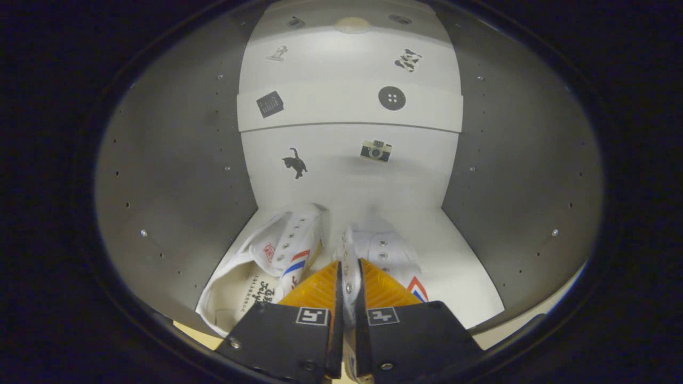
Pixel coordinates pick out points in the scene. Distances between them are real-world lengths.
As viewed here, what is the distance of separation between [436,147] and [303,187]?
0.708 feet

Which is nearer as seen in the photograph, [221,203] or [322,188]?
[221,203]

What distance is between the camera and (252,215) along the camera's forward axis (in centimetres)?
26.5

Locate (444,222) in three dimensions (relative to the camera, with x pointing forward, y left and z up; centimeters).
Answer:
(25.6, -16.1, -4.4)

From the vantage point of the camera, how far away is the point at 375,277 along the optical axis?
113 millimetres

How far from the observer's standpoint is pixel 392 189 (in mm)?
267

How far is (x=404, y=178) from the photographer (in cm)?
25.7

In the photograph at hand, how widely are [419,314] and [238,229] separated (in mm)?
254

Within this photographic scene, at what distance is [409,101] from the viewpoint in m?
0.193

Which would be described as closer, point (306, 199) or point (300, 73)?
point (300, 73)

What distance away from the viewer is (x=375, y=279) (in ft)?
0.362

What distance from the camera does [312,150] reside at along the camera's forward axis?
233 mm

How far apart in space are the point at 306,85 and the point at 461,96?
231mm

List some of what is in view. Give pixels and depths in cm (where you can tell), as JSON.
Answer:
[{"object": "open shoe cabinet", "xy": [175, 176]}, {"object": "cat", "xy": [295, 162], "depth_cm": 24.2}, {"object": "white shelf", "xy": [347, 106], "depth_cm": 20.1}, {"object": "button", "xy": [391, 98], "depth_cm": 19.3}]

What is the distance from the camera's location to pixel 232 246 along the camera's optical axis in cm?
19.6

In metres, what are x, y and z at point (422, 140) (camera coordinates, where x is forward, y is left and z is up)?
(0.224, -0.109, 0.098)

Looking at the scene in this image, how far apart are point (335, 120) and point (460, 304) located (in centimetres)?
29.8
